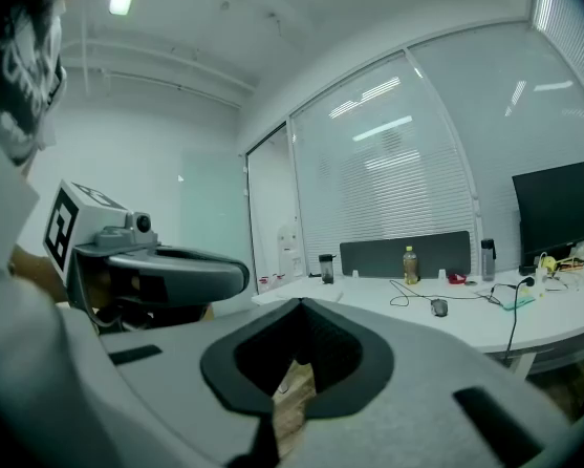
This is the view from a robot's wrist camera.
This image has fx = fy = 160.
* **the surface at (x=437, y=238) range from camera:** 66.7 centimetres
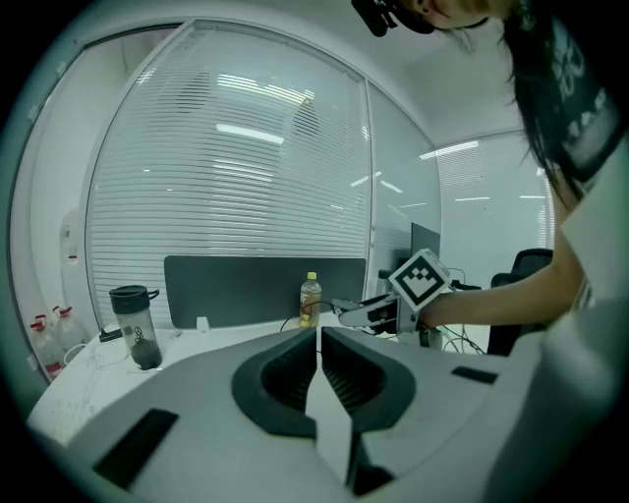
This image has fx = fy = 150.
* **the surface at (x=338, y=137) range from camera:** 64.6 centimetres
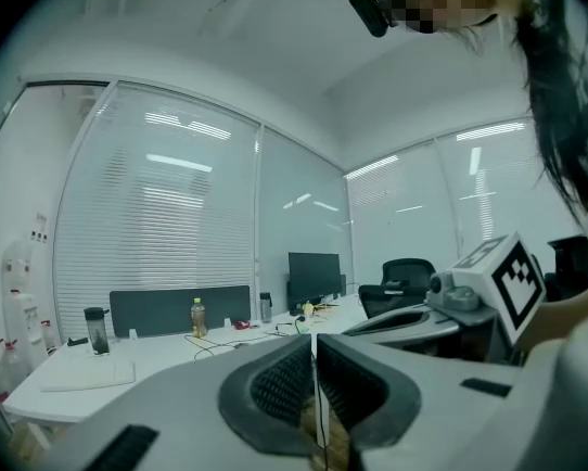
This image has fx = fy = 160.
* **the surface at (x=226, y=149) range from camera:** 115.1 centimetres
